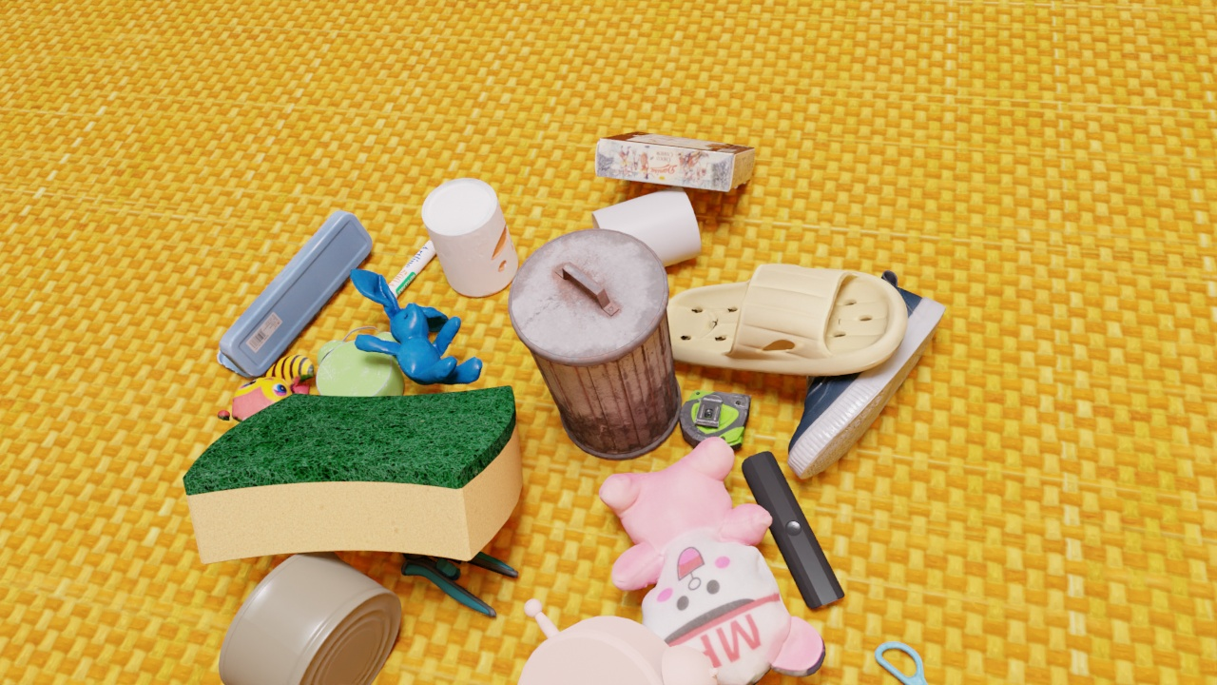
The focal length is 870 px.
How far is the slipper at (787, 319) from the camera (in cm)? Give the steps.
Opposite edges: (667, 309), (906, 330)
True span parallel to the image plane ≈ 22.1 cm
Span in pixels = sqrt((906 - 667)^2 + (330 - 309)^2) = 240 px
Distance = focal length * true span / span in pixels = 870 * 22.1 / 240 = 80.1 cm
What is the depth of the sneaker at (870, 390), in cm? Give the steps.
Opposite edges: (918, 294), (793, 472)
True span parallel to the image plane ≈ 20.1 cm
Span in pixels = sqrt((918 - 793)^2 + (472 - 294)^2) = 218 px
Distance = focal length * true span / span in pixels = 870 * 20.1 / 218 = 80.2 cm
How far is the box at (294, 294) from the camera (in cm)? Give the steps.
Opposite edges: (361, 223), (230, 369)
True span parallel to the image plane ≈ 21.6 cm
Span in pixels = sqrt((361 - 230)^2 + (369 - 223)^2) = 196 px
Distance = focal length * true span / span in pixels = 870 * 21.6 / 196 = 95.9 cm
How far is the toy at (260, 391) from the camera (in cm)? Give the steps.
Opposite edges: (217, 412), (314, 373)
True span parallel to the image plane ≈ 10.7 cm
Span in pixels = sqrt((314 - 217)^2 + (412 - 373)^2) = 105 px
Distance = focal length * true span / span in pixels = 870 * 10.7 / 105 = 88.7 cm
